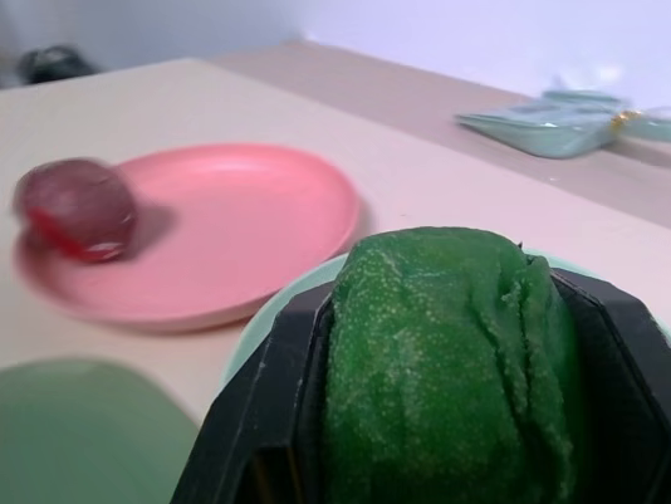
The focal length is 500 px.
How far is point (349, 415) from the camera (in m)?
0.063
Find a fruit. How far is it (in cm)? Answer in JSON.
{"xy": [77, 206], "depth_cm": 26.8}
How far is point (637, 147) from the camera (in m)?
0.449
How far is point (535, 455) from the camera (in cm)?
6.1
